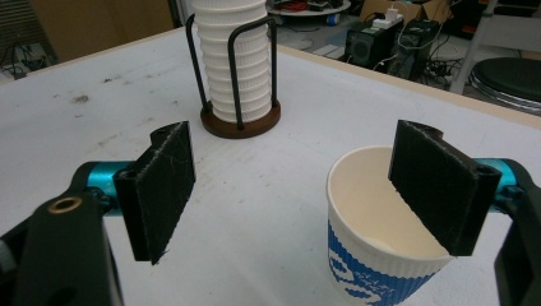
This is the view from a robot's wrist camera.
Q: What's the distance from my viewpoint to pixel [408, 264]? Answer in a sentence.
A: The depth is 0.12 m.
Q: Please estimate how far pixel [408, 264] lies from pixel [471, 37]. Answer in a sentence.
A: It comes to 2.92 m.
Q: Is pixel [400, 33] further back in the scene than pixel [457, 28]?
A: No
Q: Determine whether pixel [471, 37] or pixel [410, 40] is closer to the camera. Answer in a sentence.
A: Pixel [410, 40] is closest.
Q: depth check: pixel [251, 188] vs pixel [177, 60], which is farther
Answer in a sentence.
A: Pixel [177, 60] is deeper.
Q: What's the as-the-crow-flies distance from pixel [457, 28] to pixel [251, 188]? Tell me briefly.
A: Around 2.87 m.
